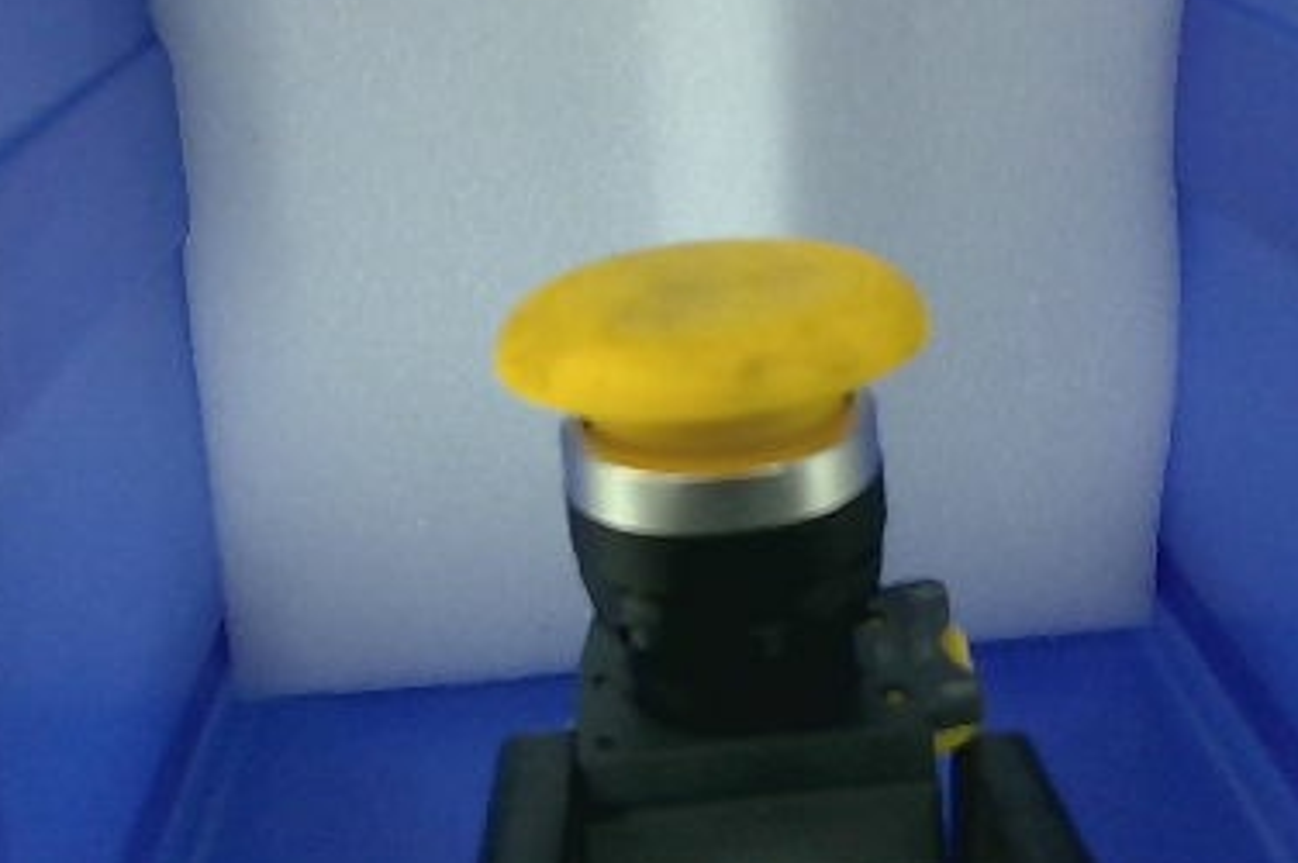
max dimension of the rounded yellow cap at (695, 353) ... 1.6 inches
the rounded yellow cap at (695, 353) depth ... 5.6 inches
